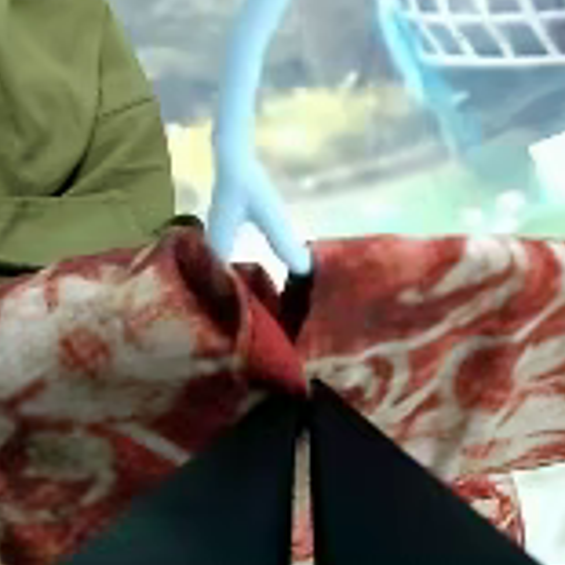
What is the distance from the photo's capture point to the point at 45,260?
23.14 inches

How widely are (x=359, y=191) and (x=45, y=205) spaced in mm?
230

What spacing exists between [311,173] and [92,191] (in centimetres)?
16.2

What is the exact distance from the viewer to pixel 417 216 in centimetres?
66.4

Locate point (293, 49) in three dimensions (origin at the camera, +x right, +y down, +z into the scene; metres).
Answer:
(0.009, -0.188, 0.702)

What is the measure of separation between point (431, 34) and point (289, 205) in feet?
0.70

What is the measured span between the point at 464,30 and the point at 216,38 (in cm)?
21.5

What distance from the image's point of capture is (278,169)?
65.6cm

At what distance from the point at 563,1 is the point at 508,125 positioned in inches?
6.11

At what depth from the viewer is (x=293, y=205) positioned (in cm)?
64.7

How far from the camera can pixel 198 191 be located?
25.11 inches

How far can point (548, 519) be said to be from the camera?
0.59 m

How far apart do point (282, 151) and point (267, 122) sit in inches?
1.07

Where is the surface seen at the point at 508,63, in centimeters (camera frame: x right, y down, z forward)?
(19.1, -18.5, 74.0)

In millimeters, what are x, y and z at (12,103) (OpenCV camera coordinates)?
(-183, -122, 594)

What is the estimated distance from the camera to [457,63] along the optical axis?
729mm

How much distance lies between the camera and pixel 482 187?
27.00 inches

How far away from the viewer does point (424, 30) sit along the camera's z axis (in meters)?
0.74
